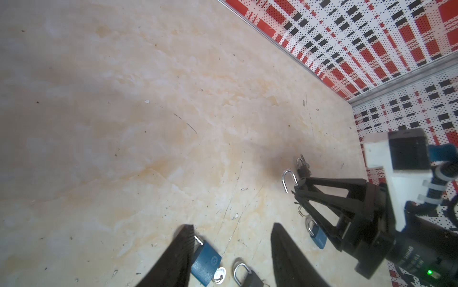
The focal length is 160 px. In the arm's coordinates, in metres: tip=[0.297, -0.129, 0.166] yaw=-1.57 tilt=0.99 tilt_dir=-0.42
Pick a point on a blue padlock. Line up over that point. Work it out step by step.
Blue padlock: pixel (315, 233)
Spot straight below the gripper: (168, 224)
Gap right in the picture ≈ 0.315 m
Gap up in the picture ≈ -0.026 m
Picture right, in the arm's axes = (cos(yaw), sin(yaw)) = (cos(-1.57), sin(-1.57)) = (0.001, -1.000)
Picture up, in the arm's axes = (-sin(yaw), cos(yaw)) = (1.000, 0.001)
Move = gap right * picture right + gap up * picture up = 0.315 * (0.001, -1.000) + (-0.026) * (1.000, 0.001) = (-0.026, -0.315) m
Goal = tip + move = (0.297, -0.129) + (-0.026, -0.315) = (0.271, -0.444) m
Length of the move = sqrt((-0.026)^2 + (-0.315)^2) = 0.316 m
Lined up before the move (within 0.02 m)? 0.316 >= 0.02, so no
